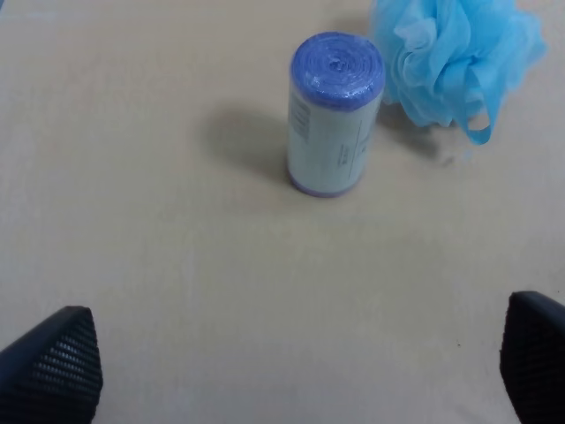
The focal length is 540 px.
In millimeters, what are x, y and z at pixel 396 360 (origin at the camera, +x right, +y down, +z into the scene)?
(75, 99, 365)

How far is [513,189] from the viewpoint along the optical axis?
0.443m

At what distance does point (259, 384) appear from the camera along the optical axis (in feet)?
1.161

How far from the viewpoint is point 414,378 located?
1.177 feet

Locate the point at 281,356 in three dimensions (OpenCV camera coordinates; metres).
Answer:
(-0.003, 0.097, 0.364)

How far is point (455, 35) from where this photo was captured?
1.308 feet

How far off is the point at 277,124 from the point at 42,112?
0.677 ft

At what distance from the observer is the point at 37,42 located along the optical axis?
52.6 cm

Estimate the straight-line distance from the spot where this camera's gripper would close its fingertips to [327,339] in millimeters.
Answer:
259

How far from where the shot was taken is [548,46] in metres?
0.540

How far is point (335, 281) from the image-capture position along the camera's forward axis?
1.296 feet

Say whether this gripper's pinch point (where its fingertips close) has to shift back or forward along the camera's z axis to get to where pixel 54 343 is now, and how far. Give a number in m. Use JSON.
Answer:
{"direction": "back", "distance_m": 0.021}

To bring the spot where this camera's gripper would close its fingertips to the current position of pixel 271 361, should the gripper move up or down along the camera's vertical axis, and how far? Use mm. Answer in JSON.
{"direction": "down", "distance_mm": 72}

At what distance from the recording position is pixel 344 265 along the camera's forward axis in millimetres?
402

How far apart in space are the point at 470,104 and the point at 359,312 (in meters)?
0.175

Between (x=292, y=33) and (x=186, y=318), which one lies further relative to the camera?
(x=292, y=33)

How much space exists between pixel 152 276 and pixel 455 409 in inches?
8.89

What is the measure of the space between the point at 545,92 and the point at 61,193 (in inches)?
17.19

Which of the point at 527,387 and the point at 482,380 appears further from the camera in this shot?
the point at 482,380

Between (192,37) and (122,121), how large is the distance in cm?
12.3

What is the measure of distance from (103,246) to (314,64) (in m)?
0.205

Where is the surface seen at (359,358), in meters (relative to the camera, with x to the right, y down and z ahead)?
(0.050, 0.098, 0.365)

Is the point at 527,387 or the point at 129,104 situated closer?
the point at 527,387

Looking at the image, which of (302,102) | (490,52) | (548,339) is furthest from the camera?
(490,52)

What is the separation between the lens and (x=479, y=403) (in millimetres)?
351

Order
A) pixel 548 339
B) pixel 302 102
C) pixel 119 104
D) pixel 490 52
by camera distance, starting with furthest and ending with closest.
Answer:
pixel 119 104
pixel 490 52
pixel 302 102
pixel 548 339

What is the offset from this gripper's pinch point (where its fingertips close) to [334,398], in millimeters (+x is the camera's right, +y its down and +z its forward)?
(28, 92, 230)
